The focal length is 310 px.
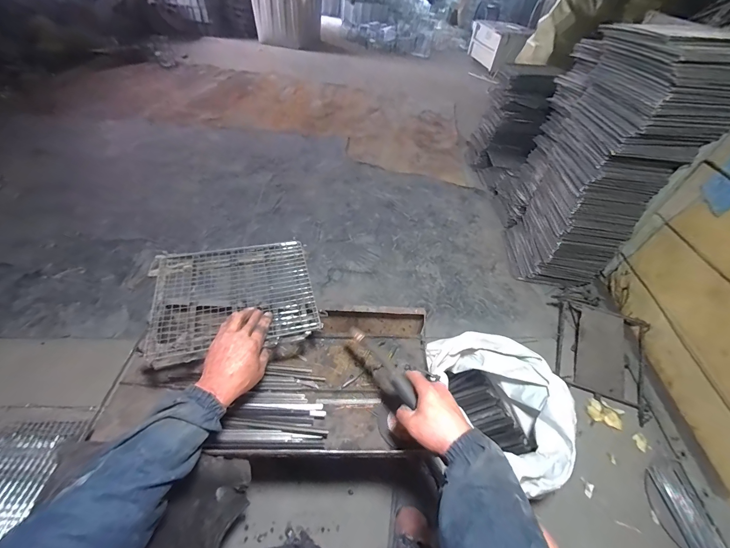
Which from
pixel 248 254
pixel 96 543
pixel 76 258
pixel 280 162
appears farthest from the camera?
pixel 280 162

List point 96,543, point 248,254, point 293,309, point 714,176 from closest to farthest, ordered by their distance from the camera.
point 96,543, point 293,309, point 248,254, point 714,176

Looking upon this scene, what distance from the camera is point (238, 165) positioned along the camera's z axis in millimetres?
1986

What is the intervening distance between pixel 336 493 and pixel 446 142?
242.6 cm

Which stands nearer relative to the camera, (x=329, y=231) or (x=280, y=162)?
(x=329, y=231)

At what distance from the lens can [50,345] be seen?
1.02 meters

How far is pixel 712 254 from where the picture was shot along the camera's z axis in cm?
97.5

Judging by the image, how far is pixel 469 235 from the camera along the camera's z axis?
1629 mm

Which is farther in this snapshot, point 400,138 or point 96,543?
point 400,138

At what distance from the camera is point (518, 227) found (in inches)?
63.44

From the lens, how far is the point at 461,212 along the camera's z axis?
1780 mm

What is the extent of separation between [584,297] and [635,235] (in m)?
0.31

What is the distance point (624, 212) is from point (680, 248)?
0.685 feet

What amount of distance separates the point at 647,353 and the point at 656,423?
0.839 feet

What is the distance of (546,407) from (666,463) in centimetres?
56.4

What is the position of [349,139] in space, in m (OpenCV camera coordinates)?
(-0.122, -1.028, 2.387)

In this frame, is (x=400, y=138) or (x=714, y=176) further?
(x=400, y=138)

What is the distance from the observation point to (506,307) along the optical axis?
51.75 inches

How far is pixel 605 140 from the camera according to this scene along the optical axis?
1051mm

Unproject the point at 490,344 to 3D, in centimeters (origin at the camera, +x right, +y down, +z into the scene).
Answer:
(33.9, 19.0, 84.5)

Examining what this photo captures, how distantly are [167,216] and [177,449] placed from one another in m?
1.45

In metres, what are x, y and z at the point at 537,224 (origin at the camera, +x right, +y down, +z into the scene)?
(0.801, -0.233, 1.456)

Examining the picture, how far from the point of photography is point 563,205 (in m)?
1.26
